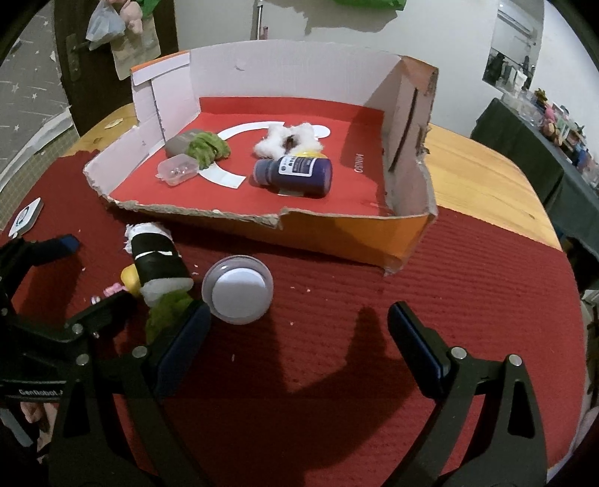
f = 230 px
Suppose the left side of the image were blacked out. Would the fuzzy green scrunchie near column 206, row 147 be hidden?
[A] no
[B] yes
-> B
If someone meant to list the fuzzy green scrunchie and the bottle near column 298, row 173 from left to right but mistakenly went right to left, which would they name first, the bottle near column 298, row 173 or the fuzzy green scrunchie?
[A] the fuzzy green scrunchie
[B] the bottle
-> B
